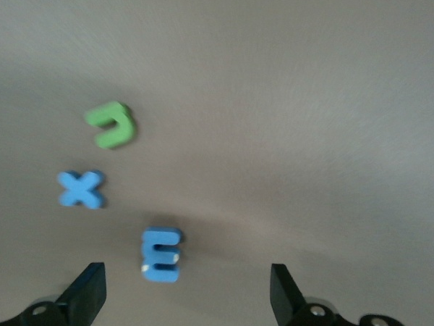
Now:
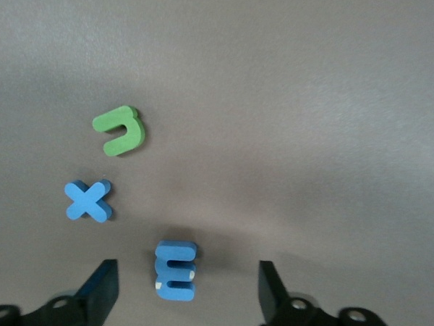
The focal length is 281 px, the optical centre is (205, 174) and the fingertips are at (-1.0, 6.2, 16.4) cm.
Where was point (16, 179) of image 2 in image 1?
[11, 168]
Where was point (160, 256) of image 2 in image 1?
[147, 241]
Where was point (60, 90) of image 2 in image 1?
[55, 87]
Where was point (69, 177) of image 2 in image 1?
[61, 167]
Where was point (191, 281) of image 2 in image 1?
[175, 264]
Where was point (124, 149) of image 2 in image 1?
[114, 142]
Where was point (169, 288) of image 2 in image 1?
[154, 270]
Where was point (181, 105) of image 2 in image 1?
[168, 103]
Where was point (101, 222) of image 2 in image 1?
[93, 209]
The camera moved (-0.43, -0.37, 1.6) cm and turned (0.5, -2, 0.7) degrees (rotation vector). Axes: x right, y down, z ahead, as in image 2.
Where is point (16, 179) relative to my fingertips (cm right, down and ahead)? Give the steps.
In image 1: (11, 168)
Lens distortion: small, but the parallax is too slight for a reliable depth
Depth by eye ≈ 16.7 cm
Right of the camera = (x − centre x) × depth ÷ focal length = (16 − 205) × 16.7 ÷ 281 = -11.2 cm
Down from the camera = (y − centre y) × depth ÷ focal length = (179 − 174) × 16.7 ÷ 281 = 0.3 cm
Offset = (right, down, depth) − fingertips = (-11.2, 0.3, 16.7) − (-1.0, 6.2, 16.4) = (-10.2, -5.9, 0.3) cm
If I closed now, would that point be between the fingertips? no
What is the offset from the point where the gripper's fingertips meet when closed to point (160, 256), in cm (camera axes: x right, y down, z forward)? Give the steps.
In image 1: (147, 241)
Lens distortion: small, but the parallax is too slight for a reliable depth
Depth by eye ≈ 16.5 cm
Right of the camera = (x − centre x) × depth ÷ focal length = (160 − 205) × 16.5 ÷ 281 = -2.6 cm
Down from the camera = (y − centre y) × depth ÷ focal length = (256 − 174) × 16.5 ÷ 281 = 4.8 cm
Offset = (right, down, depth) − fingertips = (-2.6, 4.8, 16.5) − (-1.0, 6.2, 16.4) = (-1.6, -1.4, 0.1) cm
If I closed now, would that point be between the fingertips? maybe
